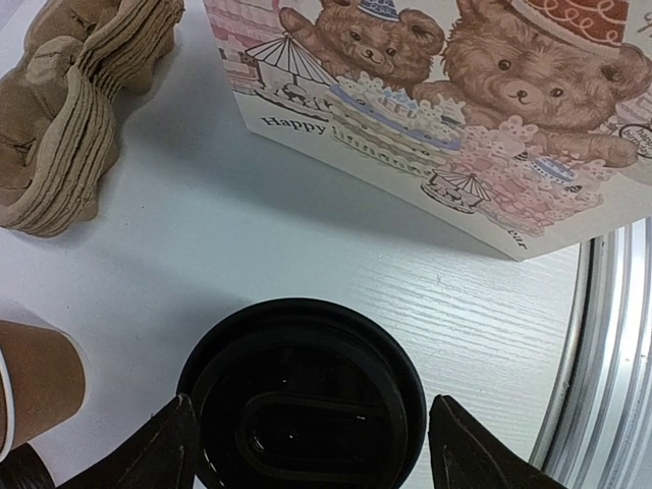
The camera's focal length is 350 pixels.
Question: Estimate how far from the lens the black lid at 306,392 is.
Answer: Roughly 0.111 m from the viewpoint.

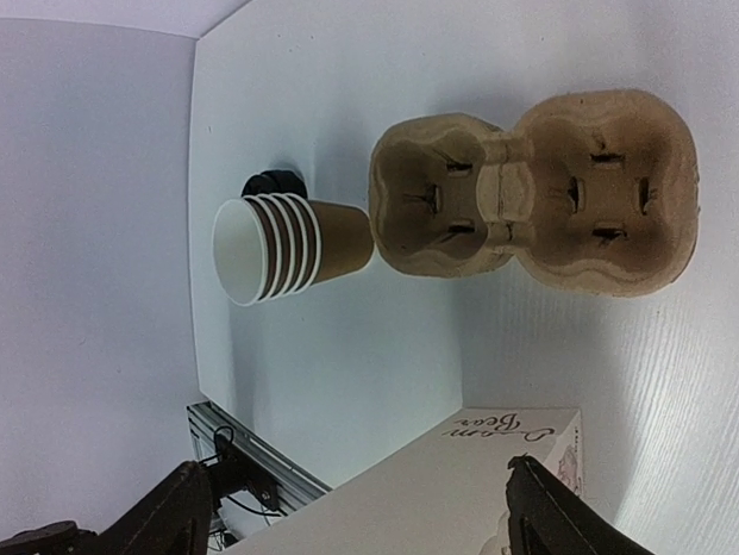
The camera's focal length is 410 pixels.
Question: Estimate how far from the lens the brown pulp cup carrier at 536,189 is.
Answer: Roughly 0.207 m from the viewpoint.

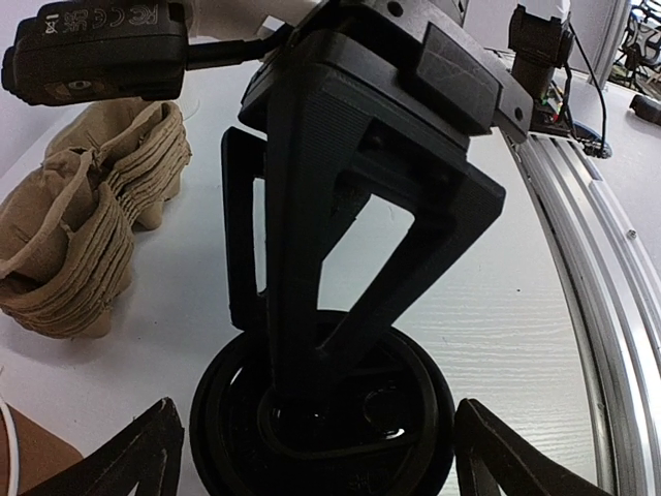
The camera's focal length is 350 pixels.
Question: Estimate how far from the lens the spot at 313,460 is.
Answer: Roughly 0.094 m from the viewpoint.

